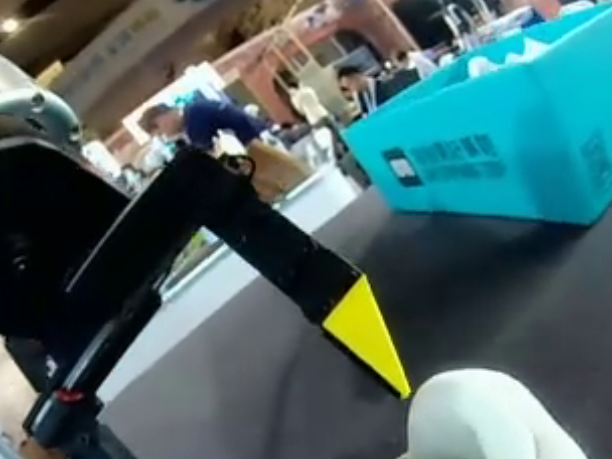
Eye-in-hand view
From the lens, the point at [548, 381] is about 202mm away.
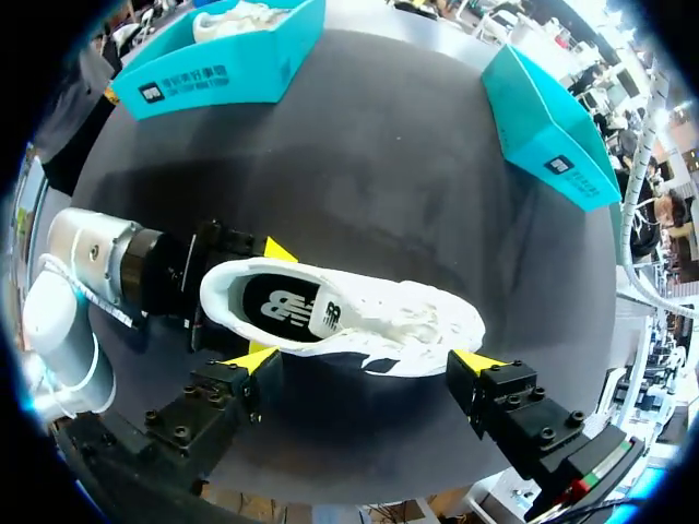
From the lens, the point at [449, 108] is about 335mm away.
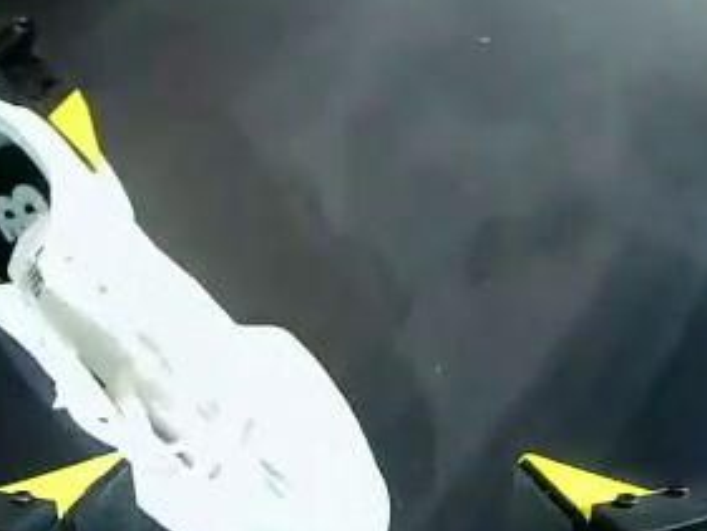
From the lens, the point at [335, 466] is about 209mm away.
